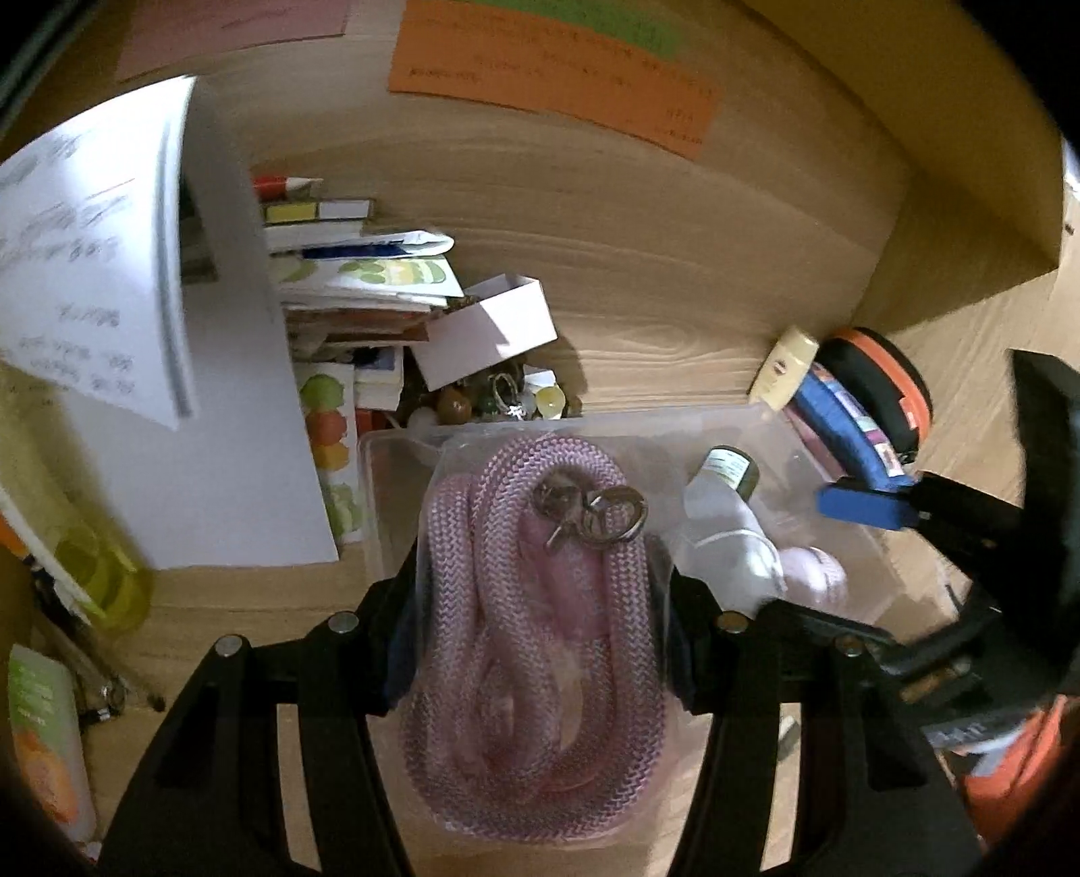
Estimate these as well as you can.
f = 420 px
Q: If something struck the blue pouch on its left as seen in the photo, would the blue pouch move toward the middle or the edge of the frame?
A: the edge
Q: Pulling the cream tube to centre it in the picture: is the leading edge its left or right side?
A: left
